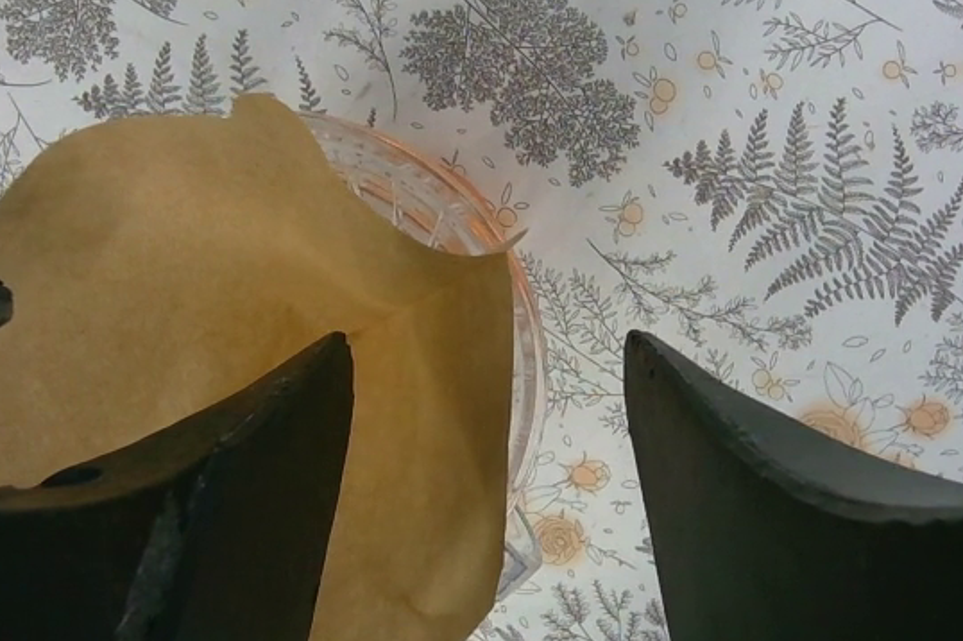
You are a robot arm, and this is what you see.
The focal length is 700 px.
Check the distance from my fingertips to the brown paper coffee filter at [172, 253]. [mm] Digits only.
64
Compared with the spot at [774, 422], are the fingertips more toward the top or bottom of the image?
top
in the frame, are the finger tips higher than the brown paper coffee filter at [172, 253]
no
